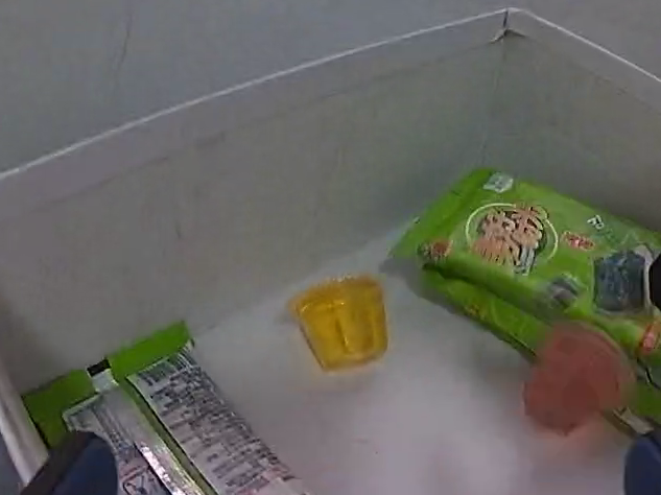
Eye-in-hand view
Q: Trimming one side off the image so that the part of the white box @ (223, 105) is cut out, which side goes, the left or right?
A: left
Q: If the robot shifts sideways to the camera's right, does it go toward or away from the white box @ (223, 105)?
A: away from
